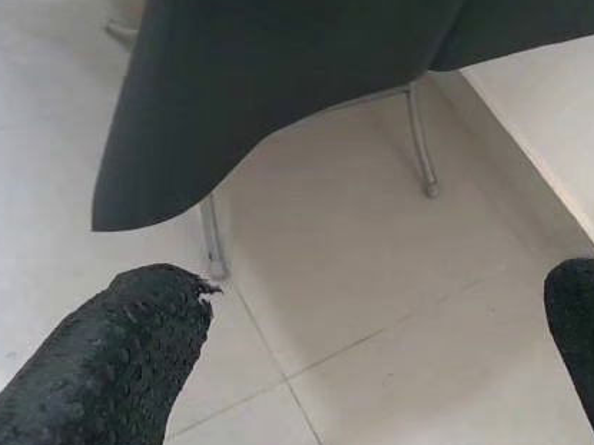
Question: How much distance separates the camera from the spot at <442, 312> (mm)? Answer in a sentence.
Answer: Relative to the camera, the spot at <442, 312> sits at a depth of 1027 mm.

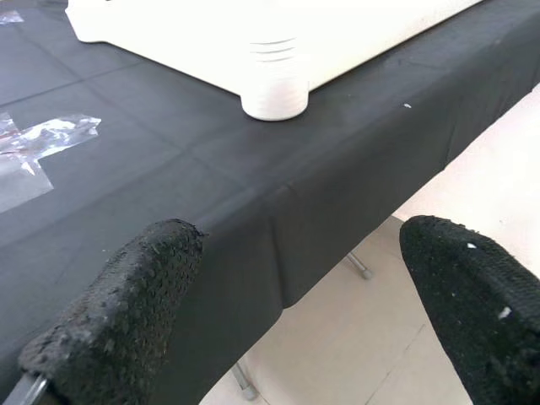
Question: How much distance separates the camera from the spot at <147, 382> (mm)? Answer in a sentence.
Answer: Relative to the camera, the spot at <147, 382> sits at a depth of 68 mm.

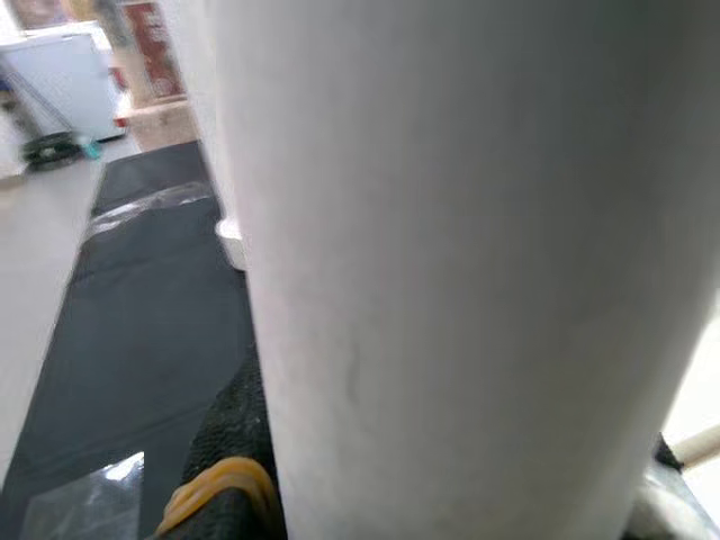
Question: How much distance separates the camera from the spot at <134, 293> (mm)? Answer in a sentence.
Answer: Relative to the camera, the spot at <134, 293> sits at a depth of 364 mm.

